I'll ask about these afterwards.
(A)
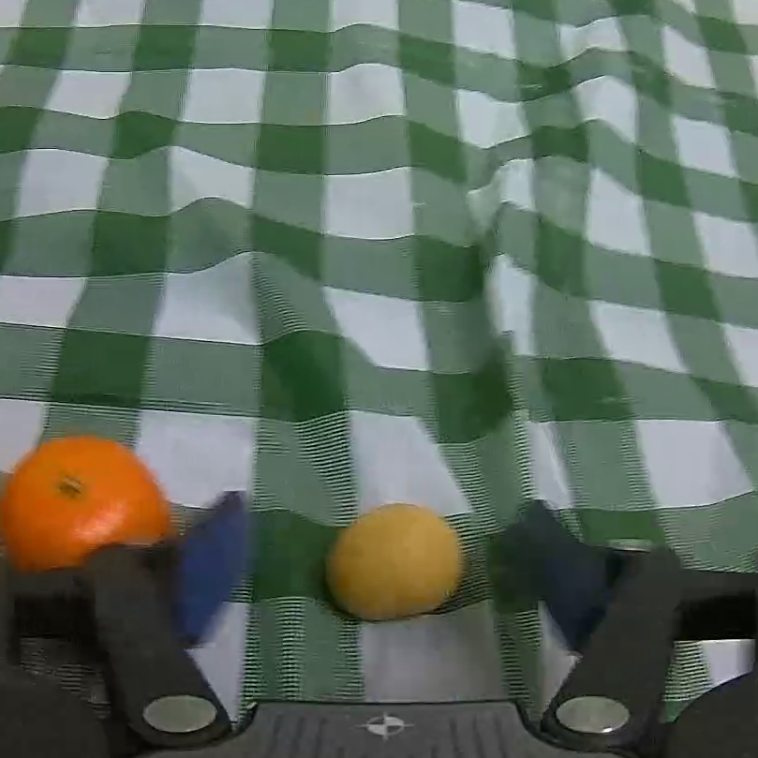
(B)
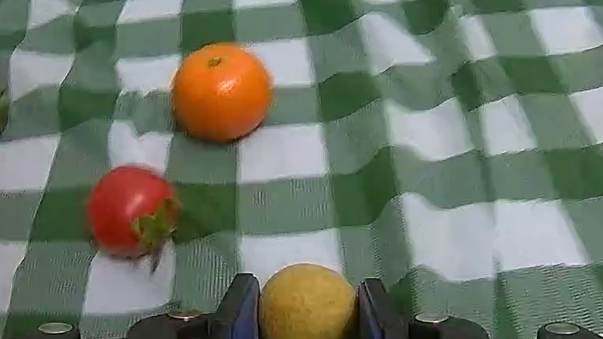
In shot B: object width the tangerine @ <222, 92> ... 3.9cm
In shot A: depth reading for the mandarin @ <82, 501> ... 12.5cm
